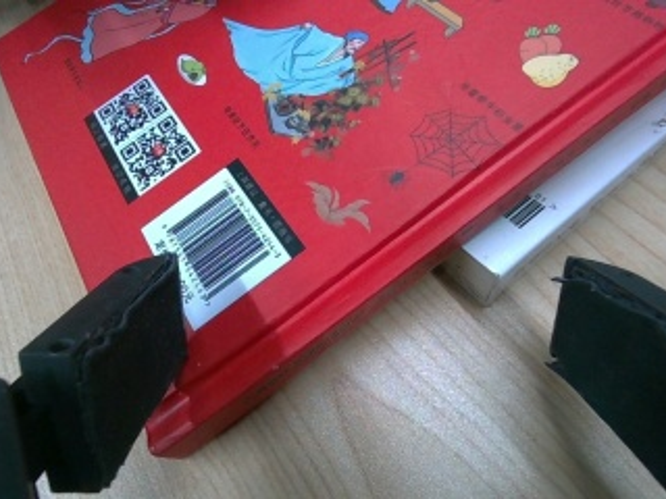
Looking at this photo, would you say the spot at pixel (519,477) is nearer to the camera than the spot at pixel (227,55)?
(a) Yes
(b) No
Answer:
(a) Yes
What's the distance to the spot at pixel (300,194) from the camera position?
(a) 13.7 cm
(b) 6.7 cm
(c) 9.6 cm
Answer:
(c) 9.6 cm
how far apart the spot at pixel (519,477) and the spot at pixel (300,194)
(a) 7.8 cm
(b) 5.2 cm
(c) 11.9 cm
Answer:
(a) 7.8 cm
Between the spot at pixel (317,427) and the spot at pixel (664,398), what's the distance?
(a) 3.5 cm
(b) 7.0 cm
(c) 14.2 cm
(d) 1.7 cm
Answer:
(b) 7.0 cm
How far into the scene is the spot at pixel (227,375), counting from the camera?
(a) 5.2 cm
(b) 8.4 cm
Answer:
(b) 8.4 cm
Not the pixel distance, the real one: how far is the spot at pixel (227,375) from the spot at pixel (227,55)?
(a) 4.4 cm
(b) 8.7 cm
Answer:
(b) 8.7 cm
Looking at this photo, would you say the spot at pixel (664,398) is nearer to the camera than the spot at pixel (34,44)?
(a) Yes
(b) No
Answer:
(a) Yes
